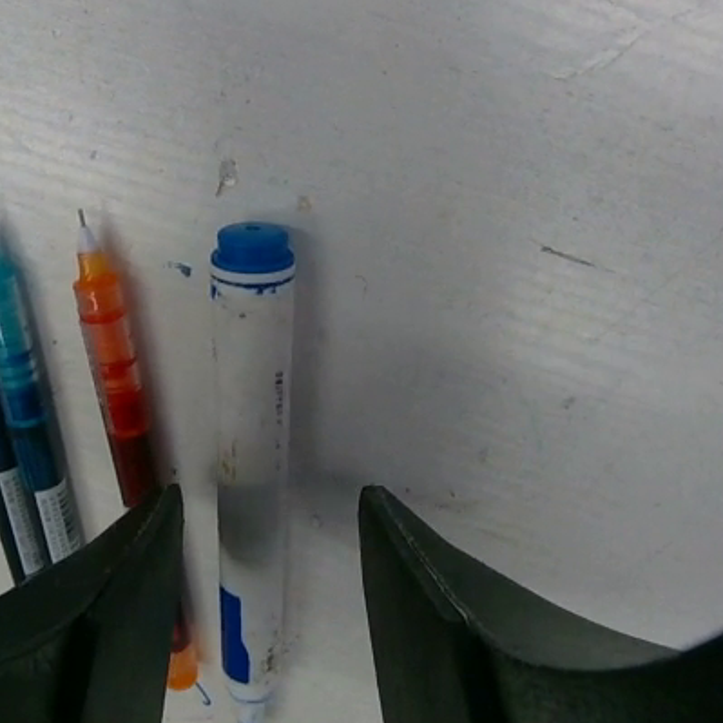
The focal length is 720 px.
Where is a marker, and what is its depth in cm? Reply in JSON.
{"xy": [250, 289], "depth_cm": 12.1}
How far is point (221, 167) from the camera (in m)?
0.13
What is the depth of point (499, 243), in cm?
12.7
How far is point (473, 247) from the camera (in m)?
0.13
